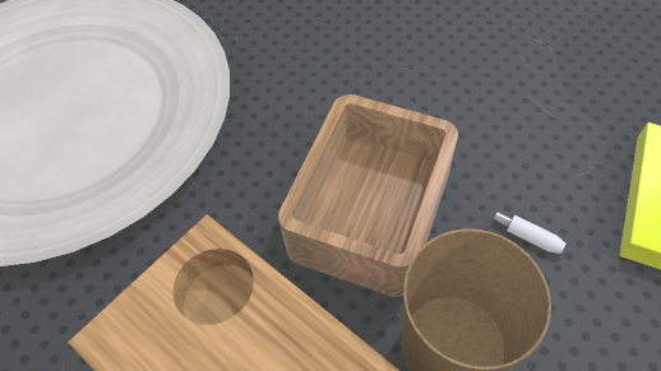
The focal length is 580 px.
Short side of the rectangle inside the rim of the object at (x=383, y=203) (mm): 68
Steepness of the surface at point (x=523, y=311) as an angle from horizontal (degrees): 87
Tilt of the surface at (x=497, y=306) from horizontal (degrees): 87
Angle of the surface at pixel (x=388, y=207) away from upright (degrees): 90
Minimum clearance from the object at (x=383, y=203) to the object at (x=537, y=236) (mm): 36
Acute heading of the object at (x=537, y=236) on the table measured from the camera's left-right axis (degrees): 33
